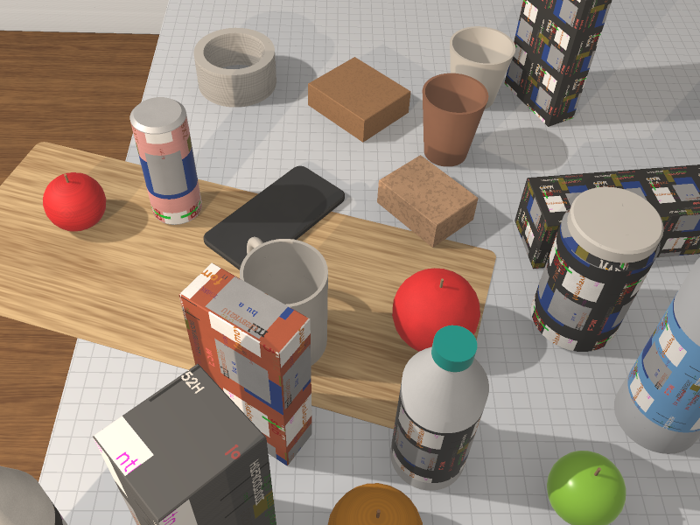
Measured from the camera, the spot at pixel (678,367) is 575 mm away.
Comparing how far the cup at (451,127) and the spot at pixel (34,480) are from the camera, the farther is the cup at (451,127).
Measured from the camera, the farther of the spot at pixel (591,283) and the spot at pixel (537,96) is the spot at pixel (537,96).
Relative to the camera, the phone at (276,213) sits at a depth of 812 mm.
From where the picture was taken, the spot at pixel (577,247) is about 632 mm away.
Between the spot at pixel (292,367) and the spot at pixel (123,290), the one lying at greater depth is the spot at pixel (123,290).
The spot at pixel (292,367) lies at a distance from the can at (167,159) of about 294 mm.
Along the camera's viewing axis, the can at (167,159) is 733 mm out.
